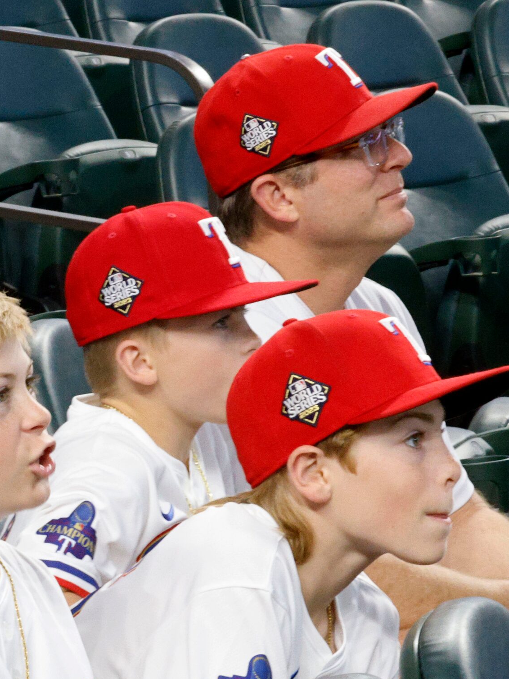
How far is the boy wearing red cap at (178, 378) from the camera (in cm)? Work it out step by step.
Endpoints: (201, 206), (70, 603)
Physical span ≈ 39.2 cm
Span in the image = √((201 − 70)² + (603 − 206)²) = 418 px
Focal length ≈ 6710 px
Depth = focal length × physical span ÷ span in the image = 6710 × 39.2 ÷ 418 = 629.3 cm
